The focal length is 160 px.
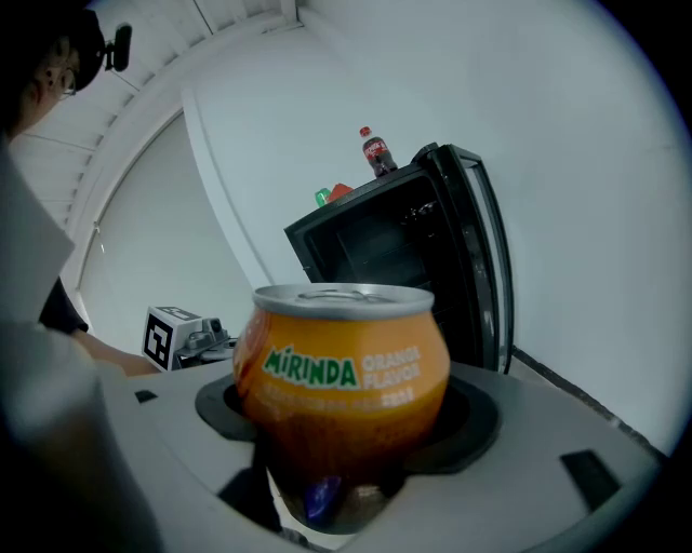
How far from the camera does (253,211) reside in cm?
68.1

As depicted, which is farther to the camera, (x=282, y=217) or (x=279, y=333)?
(x=282, y=217)

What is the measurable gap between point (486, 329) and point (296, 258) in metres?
0.74

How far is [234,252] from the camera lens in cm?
71.2

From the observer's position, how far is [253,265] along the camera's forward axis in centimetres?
72.9

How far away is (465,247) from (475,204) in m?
0.10

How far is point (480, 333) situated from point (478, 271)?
19.7 centimetres

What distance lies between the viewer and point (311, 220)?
1.191 feet

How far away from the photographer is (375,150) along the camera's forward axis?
0.35 m

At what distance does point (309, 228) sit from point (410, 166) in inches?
10.44

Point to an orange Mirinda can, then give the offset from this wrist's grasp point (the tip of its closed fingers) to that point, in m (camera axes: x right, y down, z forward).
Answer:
(344, 373), offset (0.006, -0.017, -0.051)

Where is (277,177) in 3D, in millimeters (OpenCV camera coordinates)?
(-310, -439, 639)

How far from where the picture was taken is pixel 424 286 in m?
0.64

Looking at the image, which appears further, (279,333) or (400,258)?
(400,258)

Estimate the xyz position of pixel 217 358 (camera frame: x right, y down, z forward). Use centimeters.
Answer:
(-14.8, 9.6, 14.8)

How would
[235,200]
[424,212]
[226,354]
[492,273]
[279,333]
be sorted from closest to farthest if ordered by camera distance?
[279,333] → [226,354] → [492,273] → [424,212] → [235,200]

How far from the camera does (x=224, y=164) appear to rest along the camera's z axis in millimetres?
624

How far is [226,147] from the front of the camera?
23.61 inches
